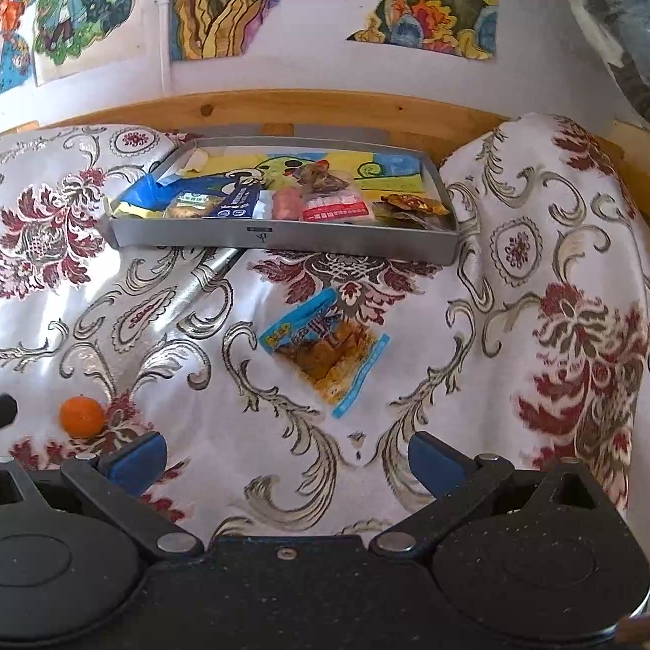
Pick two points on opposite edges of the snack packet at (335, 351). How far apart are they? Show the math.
Physical span ≈ 7.9 cm
Edge pixels: (293, 310), (364, 379)
Span in pixels = sqrt((364 - 293)^2 + (379 - 310)^2) = 99 px
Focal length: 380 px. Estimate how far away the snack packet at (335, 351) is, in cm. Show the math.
Distance from the camera = focal length * physical span / span in pixels = 380 * 7.9 / 99 = 30.3 cm
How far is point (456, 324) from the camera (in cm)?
27.8
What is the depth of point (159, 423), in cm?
27.8
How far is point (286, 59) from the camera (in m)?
0.466
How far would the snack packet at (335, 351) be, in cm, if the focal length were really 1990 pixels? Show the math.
Distance from the camera = focal length * physical span / span in pixels = 1990 * 7.9 / 99 = 158.8 cm
